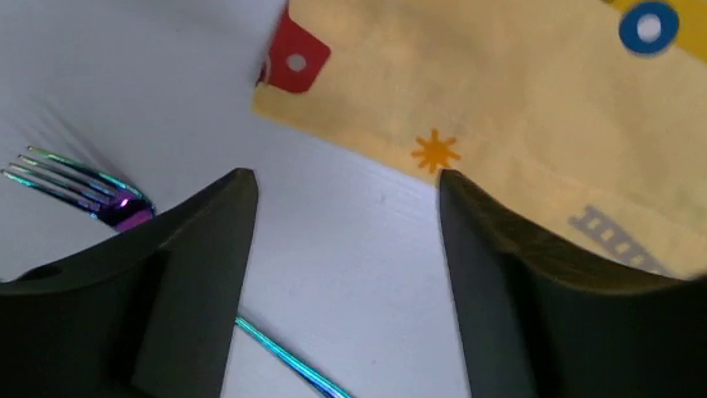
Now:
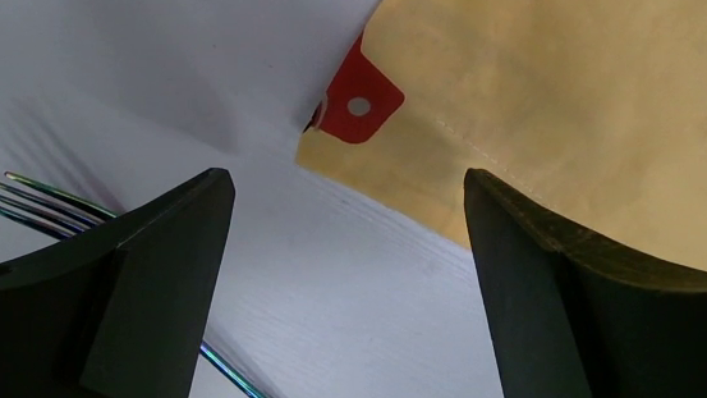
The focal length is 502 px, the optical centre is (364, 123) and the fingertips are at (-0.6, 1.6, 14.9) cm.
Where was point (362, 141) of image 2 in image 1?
[304, 90]
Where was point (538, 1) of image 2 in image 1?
out of view
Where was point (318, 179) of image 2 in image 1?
[273, 125]
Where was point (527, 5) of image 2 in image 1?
out of view
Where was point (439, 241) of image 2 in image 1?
[383, 171]
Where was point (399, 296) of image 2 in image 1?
[360, 225]
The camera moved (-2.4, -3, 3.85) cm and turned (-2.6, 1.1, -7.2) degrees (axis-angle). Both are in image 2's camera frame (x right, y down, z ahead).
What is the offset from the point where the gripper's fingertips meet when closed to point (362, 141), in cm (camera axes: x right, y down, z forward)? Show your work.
Same point in image 1: (304, 90)
Lens distortion: small
Corrected for the turn = (304, 90) rotated by (2.6, -1.1, 7.2) degrees = (300, 59)
Parallax in y = 59 - 141 = -82 px
Pixels from centre = 59 - 123 = -64 px
Depth = (focal length * move down - pixels from centre * move ahead) / parallax = (502 * (-3) - (-64) * 3.85) / (-82) = (-1506 - (-246.4)) / (-82) = -1259.6 / (-82) = 15.4 cm
Right of the camera = (x - centre x) * depth / focal length = (362 - 364) * 15.4 / 502 = -0.1 cm
Down from the camera = (y - centre y) * depth / focal length = (141 - 123) * 15.4 / 502 = 0.6 cm
From the fingertips = (right, down, depth) - fingertips = (-0.1, 0.6, 15.4) - (-0.6, 1.6, 14.9) = (0.5, -1.0, 0.5) cm
Is that point where the fingertips would close? maybe
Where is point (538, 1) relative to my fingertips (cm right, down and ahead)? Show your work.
Same point in image 1: out of view, so can't triangulate
Estimated depth ≈ 13.5 cm
Right of the camera = (x - centre x) * depth / focal length = (538 - 364) * 13.5 / 502 = 4.7 cm
Down from the camera = (y - centre y) * depth / focal length = (1 - 123) * 13.5 / 502 = -3.3 cm
From the fingertips = (right, down, depth) - fingertips = (4.7, -3.3, 13.5) - (-0.6, 1.6, 14.9) = (5.3, -4.9, -1.4) cm
Is that point where the fingertips would close? no
